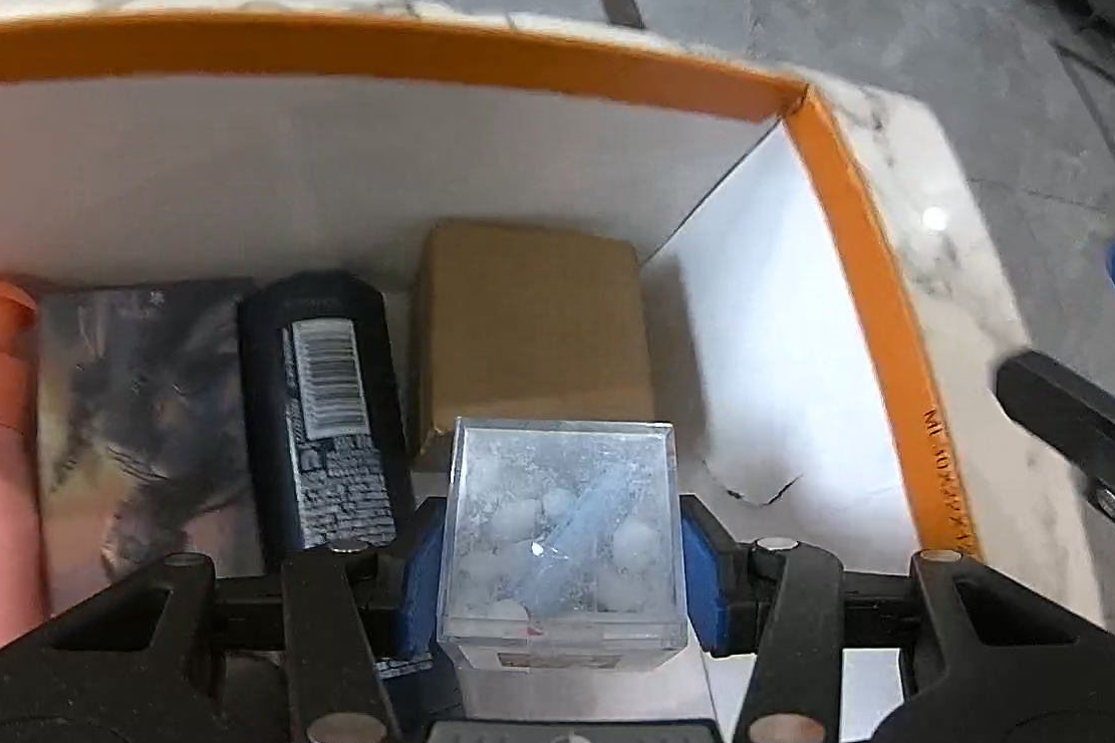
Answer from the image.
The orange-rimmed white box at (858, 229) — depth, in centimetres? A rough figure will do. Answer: 16 centimetres
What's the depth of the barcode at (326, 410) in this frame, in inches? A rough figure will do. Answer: 7 inches
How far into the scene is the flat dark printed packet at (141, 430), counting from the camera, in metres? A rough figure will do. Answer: 0.16 metres
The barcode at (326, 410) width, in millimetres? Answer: 16 millimetres
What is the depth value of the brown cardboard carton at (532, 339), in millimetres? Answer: 189 millimetres
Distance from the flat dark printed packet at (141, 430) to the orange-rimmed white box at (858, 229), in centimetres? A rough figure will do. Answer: 18 centimetres
